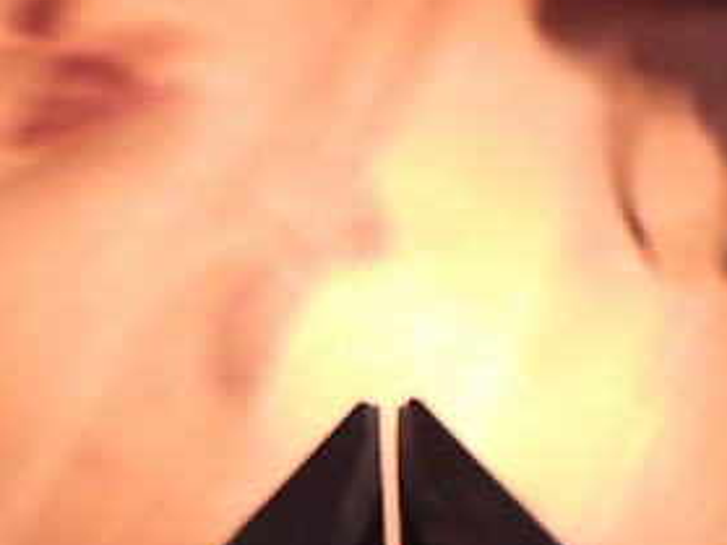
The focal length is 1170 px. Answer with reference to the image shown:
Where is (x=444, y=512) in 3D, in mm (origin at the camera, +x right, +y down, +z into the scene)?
(7, 21, 104)

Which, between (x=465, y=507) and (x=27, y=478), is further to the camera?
(x=27, y=478)

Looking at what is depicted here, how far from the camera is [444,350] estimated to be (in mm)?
314

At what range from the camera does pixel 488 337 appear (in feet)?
1.036

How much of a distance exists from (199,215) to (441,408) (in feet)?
0.270

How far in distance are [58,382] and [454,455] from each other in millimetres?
205

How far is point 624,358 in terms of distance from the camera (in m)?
0.318

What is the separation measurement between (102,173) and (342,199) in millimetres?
65

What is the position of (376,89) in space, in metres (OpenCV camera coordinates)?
(0.004, -0.052, 0.329)

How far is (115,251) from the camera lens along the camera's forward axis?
312 millimetres

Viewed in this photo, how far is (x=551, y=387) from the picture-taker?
0.314 meters

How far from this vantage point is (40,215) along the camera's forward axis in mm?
313

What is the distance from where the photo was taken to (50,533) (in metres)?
0.296

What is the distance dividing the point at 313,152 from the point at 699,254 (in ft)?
0.362

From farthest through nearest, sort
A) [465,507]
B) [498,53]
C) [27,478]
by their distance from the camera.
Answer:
[498,53], [27,478], [465,507]

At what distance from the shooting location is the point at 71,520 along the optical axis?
29.7 centimetres

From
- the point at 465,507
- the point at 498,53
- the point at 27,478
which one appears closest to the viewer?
the point at 465,507

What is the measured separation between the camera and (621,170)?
33.0cm

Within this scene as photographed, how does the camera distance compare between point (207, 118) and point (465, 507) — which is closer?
point (465, 507)

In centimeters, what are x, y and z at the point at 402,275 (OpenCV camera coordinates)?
(1.1, 0.1, 31.8)

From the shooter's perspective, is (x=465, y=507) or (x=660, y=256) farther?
(x=660, y=256)

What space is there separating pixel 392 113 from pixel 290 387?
0.268ft

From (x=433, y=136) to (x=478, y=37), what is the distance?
0.110ft
